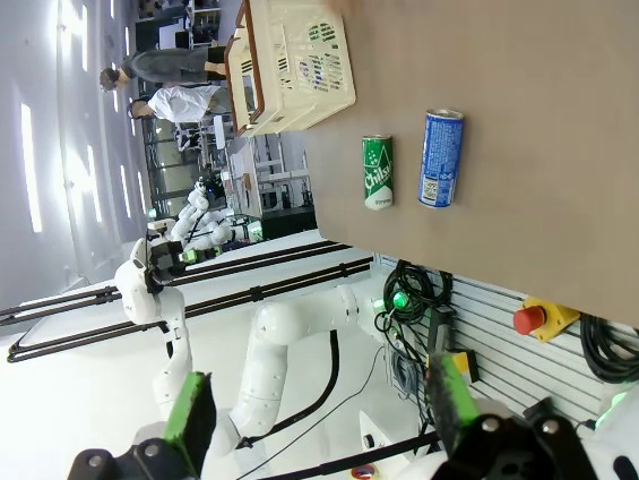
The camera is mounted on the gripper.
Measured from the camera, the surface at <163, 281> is 97.7 cm away.
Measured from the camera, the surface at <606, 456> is 29.1 cm away.
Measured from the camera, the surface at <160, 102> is 367.2 cm away.
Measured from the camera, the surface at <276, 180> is 348.2 cm away.
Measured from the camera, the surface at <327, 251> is 180.4 cm away.
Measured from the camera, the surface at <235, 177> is 379.8 cm away.
